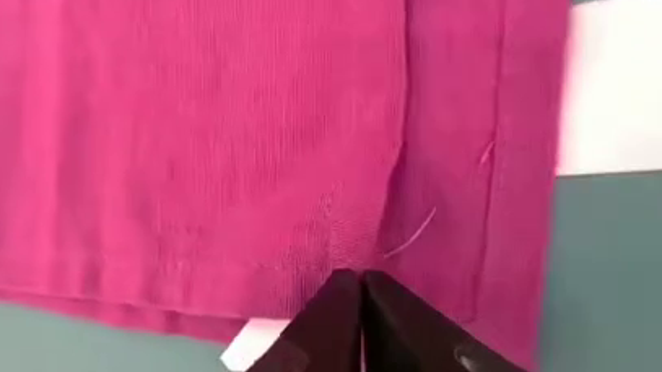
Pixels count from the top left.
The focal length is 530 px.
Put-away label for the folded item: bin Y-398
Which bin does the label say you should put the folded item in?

Bin Y-398

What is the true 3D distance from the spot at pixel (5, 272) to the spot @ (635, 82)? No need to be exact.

About 7 inches

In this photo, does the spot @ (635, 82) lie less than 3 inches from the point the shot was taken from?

No

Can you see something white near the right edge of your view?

Yes, there is a white patch at the upper right.

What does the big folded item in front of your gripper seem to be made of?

Woven fabric

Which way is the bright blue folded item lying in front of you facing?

It's bright pink, not blue.

